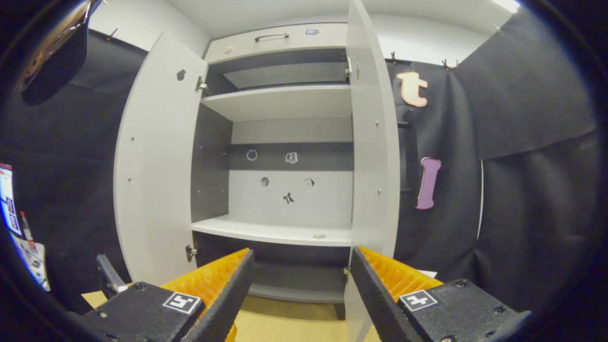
1. The point at (x=304, y=108) vs the point at (x=386, y=38): is the first one nearer the camera? Return JSON.
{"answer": true}
2. Need the farther of the point at (x=197, y=206) and the point at (x=160, y=245) from the camera. Return JSON.
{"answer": "point at (x=197, y=206)"}
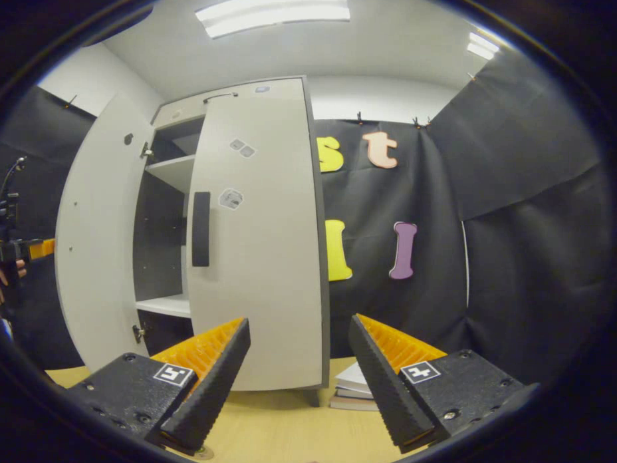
3. The point at (x=159, y=251) vs the point at (x=432, y=139): is the first one nearer the camera? Return JSON.
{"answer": true}
4. Need the farther of the point at (x=339, y=346) and the point at (x=300, y=156) from the camera. Return JSON.
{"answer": "point at (x=339, y=346)"}
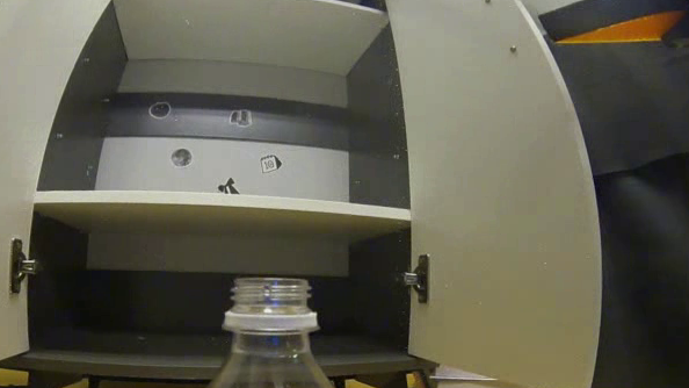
5. The point at (x=219, y=202) vs the point at (x=157, y=263): is the first one nearer the camera? Return JSON.
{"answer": true}
6. Need the farther of the point at (x=146, y=253) and the point at (x=307, y=149) from the camera. Return JSON.
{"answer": "point at (x=307, y=149)"}
